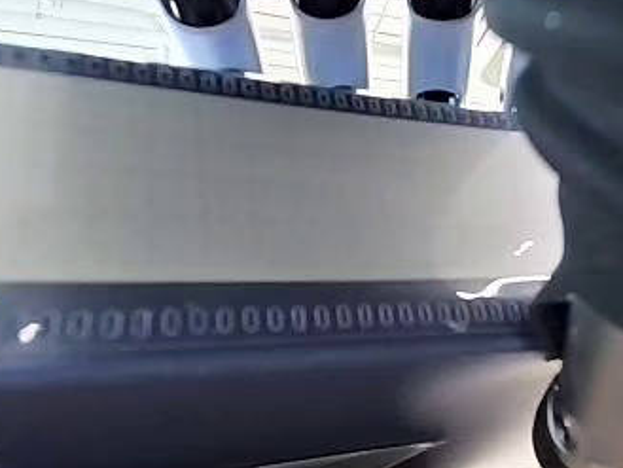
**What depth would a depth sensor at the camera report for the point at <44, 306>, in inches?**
around 2.9 in

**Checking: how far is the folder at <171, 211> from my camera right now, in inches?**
around 3.2 in

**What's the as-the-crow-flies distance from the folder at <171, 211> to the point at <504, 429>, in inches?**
around 2.7 in

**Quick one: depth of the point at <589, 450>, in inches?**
around 3.0 in

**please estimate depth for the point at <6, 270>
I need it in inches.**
around 3.0 in

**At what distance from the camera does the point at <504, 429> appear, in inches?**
around 3.9 in

